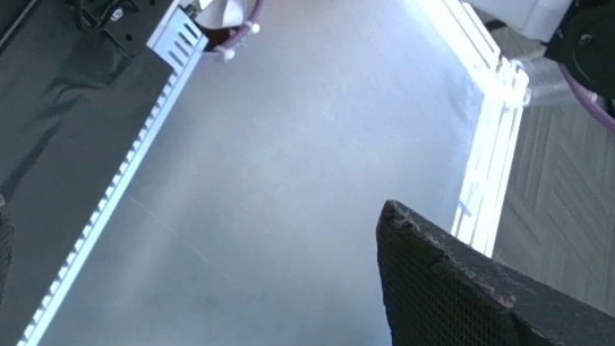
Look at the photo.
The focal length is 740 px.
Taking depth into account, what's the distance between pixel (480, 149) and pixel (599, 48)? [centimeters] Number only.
51.8
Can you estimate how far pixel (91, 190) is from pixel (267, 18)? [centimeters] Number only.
25.3
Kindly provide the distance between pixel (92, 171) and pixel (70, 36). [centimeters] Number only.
9.6
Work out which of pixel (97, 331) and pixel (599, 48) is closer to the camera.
pixel (599, 48)
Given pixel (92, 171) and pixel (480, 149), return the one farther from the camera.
pixel (480, 149)
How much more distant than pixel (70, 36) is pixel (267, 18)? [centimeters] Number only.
16.7
